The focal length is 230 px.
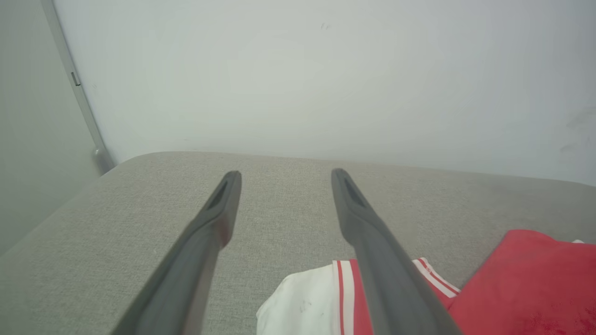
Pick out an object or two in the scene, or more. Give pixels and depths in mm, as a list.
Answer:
- sleeve (302, 302): 219 mm

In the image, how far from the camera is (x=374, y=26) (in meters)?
0.516

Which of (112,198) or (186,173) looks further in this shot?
(186,173)

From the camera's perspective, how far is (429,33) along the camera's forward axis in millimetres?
518

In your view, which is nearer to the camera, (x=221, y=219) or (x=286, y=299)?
(x=221, y=219)

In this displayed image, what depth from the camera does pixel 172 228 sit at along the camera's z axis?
0.294 meters

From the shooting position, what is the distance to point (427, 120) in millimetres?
612

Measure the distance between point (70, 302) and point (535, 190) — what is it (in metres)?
0.725

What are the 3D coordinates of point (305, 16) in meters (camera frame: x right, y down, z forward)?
(0.020, -0.326, 0.514)

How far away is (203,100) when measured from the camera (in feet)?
2.041

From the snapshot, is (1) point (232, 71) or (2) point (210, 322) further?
(1) point (232, 71)

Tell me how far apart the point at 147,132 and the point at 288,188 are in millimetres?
548

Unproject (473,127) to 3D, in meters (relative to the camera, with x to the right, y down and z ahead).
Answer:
(0.485, -0.090, 0.615)

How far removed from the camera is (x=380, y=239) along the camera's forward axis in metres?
0.067

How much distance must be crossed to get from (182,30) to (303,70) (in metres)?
0.302

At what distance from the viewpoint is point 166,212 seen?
1.044 feet

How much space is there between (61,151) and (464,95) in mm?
1063

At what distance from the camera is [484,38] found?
516 mm
